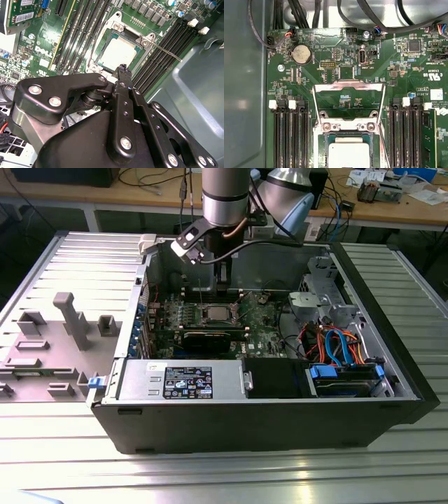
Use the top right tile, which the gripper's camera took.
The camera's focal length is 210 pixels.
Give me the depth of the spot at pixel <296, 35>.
0.228 m
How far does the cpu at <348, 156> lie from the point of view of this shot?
0.212 m
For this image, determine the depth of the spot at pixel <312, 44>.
0.232 m
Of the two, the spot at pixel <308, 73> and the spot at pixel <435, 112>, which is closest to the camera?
the spot at pixel <435, 112>
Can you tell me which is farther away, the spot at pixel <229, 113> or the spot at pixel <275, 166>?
the spot at pixel <275, 166>
